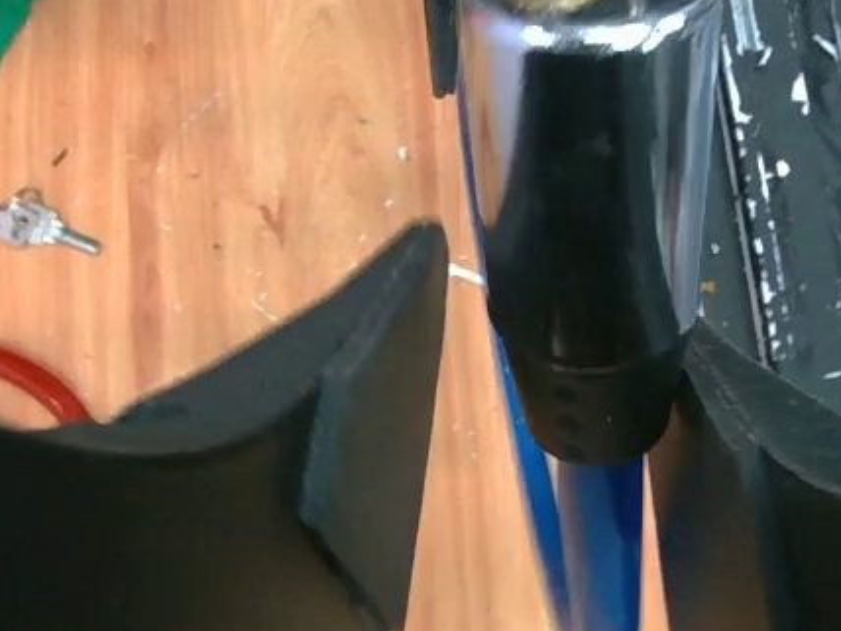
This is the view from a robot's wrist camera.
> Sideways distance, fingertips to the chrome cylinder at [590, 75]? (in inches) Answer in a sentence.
It's 0.3 inches to the right.
